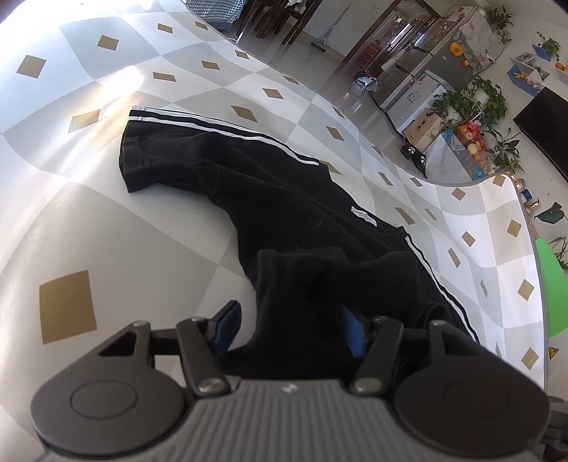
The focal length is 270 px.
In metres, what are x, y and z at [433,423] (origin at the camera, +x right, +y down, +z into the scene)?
(0.031, 0.039, 0.042)

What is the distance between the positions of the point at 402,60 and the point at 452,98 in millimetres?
1263

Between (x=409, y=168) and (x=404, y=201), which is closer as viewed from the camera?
(x=404, y=201)

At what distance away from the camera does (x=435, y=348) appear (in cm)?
7.0

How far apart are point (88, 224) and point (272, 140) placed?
0.24m

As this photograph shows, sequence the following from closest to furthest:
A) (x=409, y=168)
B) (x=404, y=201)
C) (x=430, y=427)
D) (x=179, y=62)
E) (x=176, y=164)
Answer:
(x=430, y=427), (x=176, y=164), (x=179, y=62), (x=404, y=201), (x=409, y=168)

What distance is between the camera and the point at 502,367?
52 mm

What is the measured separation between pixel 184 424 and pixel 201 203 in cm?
21.2

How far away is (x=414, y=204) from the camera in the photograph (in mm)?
634

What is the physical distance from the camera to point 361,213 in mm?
351

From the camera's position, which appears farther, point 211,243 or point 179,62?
point 179,62

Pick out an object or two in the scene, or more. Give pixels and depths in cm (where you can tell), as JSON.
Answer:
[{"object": "shiny tiled floor", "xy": [319, 71]}, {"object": "refrigerator", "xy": [436, 60], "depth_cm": 197.7}]

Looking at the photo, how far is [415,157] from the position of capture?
188.5 centimetres

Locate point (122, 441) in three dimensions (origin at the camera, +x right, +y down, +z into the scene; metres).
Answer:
(-0.035, 0.041, 0.035)

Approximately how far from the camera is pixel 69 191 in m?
0.17

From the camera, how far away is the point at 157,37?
1.299 feet

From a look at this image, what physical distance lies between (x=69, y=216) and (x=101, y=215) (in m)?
0.03

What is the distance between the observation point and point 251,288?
0.21 metres
